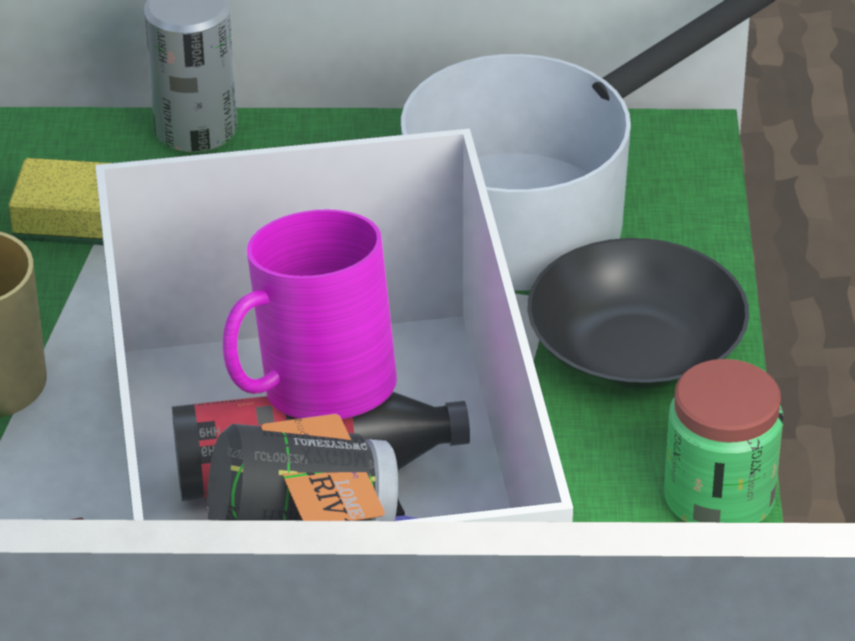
- What is the Euclidean distance between the bowl located at x=637, y=311 and the mug located at x=317, y=315? Tell me briefly.
- Close to 0.33m.
- Please determine how far apart pixel x=709, y=365 and the can located at x=191, y=73 are. Tell me briefly.
- Straight line: 0.52m.
- Range to the jar located at x=723, y=443? Tell me briefly.
- 1.90m from the camera.
- In the actual world, the jar located at x=723, y=443 is how far from pixel x=485, y=618? Tell me briefly.
- roughly 0.65m
- What's the 3D distance pixel x=456, y=273 to pixel x=198, y=9? Tell me briefly.
- Close to 0.31m.
- From this vantage point, how far off is the bowl located at x=637, y=311? Tell me briefly.
- Looks like 2.13m.
- How far does the mug located at x=317, y=315 lie from the point of view of this shot? Tell me briefly.
- Close to 1.89m.
- Give the depth of the can located at x=191, y=73 relative to the camera. Tell me briefly.
- Looks like 2.22m.
